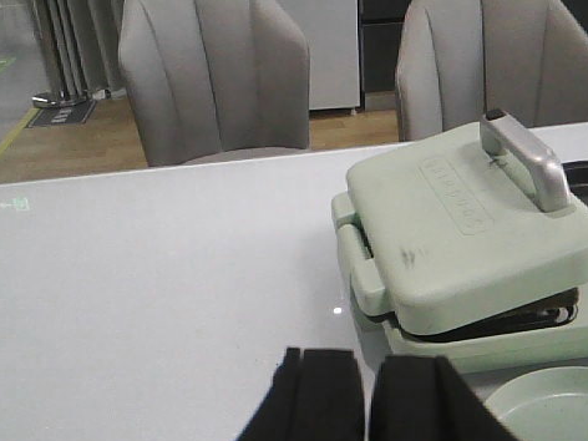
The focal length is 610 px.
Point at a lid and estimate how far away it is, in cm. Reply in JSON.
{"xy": [476, 234], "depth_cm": 46.4}
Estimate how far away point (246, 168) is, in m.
0.885
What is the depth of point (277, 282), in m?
0.624
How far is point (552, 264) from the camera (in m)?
0.427
